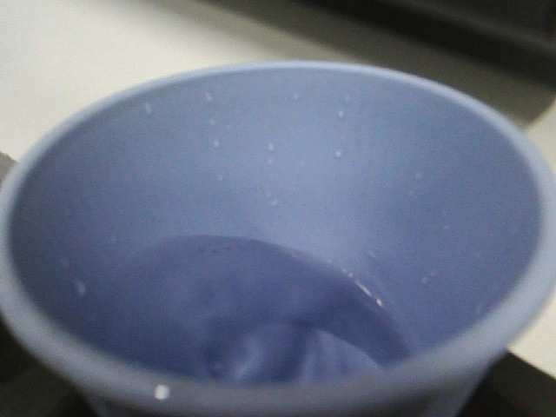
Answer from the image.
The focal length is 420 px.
Operator: What's the depth of point (61, 24) in this frame?
(A) 51 cm (B) 32 cm (C) 13 cm (D) 20 cm
Robot: (A) 51 cm
Operator: Who's farther from the camera here, point (230, 239) or point (417, 256)?
(A) point (230, 239) (B) point (417, 256)
Robot: (A) point (230, 239)
Operator: For this image, determine the depth of point (120, 394).
(A) 2 cm (B) 12 cm (C) 4 cm (D) 6 cm
Robot: (D) 6 cm
Operator: how far is it point (301, 73) to point (417, 256)
(A) 6 cm (B) 10 cm
Robot: (A) 6 cm
Operator: Which is farther from the spot the photo was taken from, point (225, 55) or point (301, 73)?
(A) point (301, 73) (B) point (225, 55)
Robot: (B) point (225, 55)
Operator: What's the distance from my viewpoint to point (254, 229)?
(A) 3 cm (B) 7 cm (C) 14 cm (D) 29 cm
Robot: (C) 14 cm
